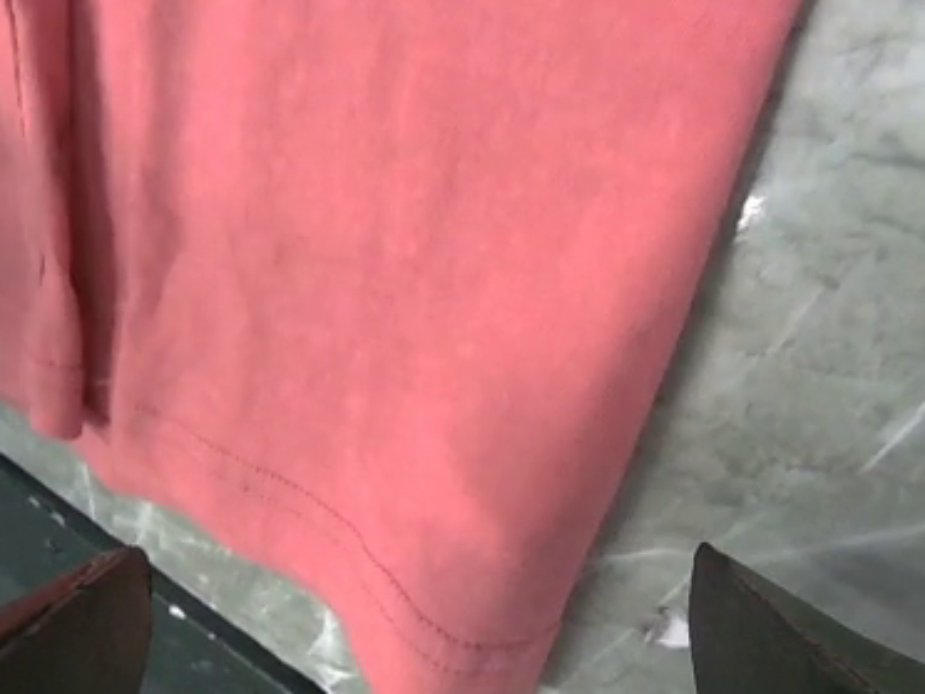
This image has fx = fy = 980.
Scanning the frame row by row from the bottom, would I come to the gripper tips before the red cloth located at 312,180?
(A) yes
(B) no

A

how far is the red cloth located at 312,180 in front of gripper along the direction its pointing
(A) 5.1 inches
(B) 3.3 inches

B

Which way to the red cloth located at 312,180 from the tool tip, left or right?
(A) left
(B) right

A

